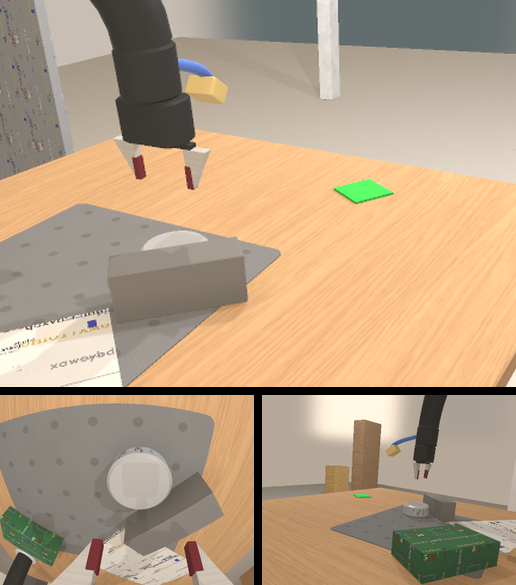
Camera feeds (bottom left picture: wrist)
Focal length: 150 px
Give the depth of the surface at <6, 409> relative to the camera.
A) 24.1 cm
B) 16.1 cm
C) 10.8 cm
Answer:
B
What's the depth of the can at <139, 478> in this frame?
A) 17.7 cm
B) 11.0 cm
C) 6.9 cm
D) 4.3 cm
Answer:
A
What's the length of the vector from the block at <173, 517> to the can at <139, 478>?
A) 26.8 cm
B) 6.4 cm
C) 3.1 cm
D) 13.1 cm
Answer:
B
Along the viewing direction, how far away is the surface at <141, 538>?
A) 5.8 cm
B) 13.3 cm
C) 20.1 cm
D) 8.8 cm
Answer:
C
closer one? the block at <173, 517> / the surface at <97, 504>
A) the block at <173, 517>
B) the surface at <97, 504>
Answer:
A
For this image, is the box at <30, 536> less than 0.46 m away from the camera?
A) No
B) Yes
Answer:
B
